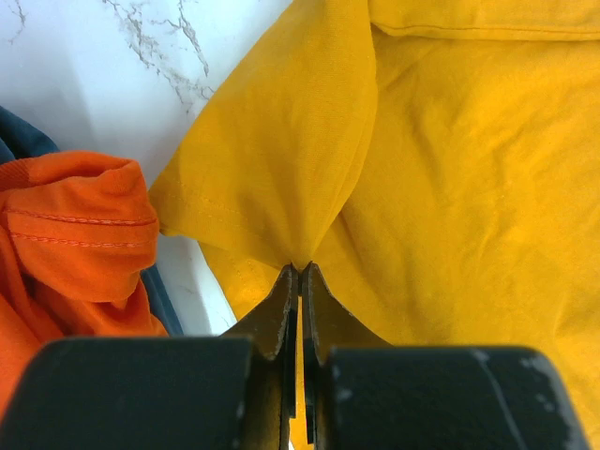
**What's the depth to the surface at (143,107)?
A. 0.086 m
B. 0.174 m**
B

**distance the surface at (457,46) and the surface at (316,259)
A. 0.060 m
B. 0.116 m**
B

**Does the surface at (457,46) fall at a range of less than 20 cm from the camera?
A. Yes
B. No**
A

